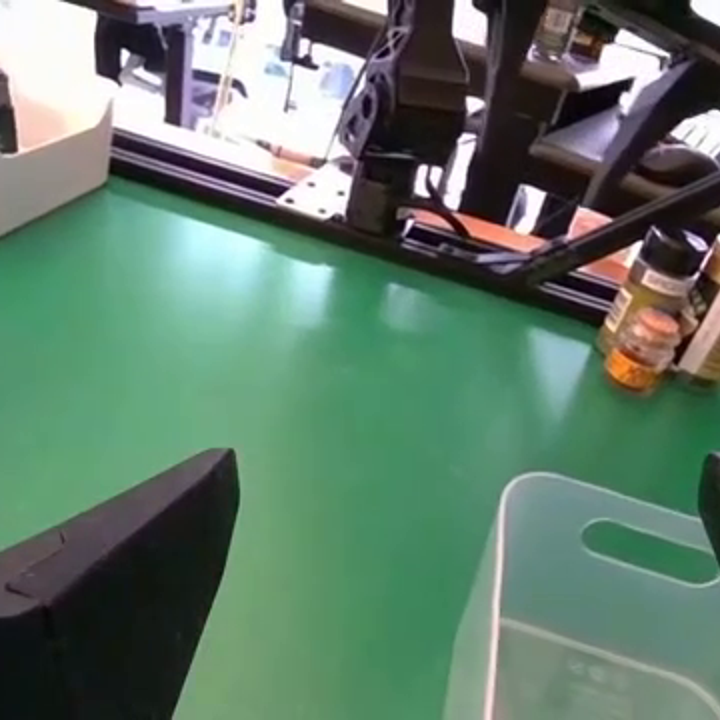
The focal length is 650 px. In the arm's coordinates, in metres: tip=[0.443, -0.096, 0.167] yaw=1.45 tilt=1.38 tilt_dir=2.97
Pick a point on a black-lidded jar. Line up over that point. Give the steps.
Black-lidded jar: at (661, 273)
Spot straight below the gripper: below the picture
Gap right in the picture: about 0.203 m
Gap up in the picture: about 0.350 m
Picture right, in the arm's axes = (cos(yaw), sin(yaw)) = (cos(1.45), sin(1.45)) = (0.121, 0.993)
Picture up, in the arm's axes = (-sin(yaw), cos(yaw)) = (-0.993, 0.121)
Move = gap right * picture right + gap up * picture up = 0.203 * (0.121, 0.993) + 0.350 * (-0.993, 0.121) = (-0.323, 0.244) m
Target = tip + move = (0.443, -0.096) + (-0.323, 0.244) = (0.120, 0.148) m
Distance to move = sqrt((-0.323)^2 + 0.244^2) = 0.405 m
Lined up to begin with (within 0.02 m)? 0.405 >= 0.02, so no
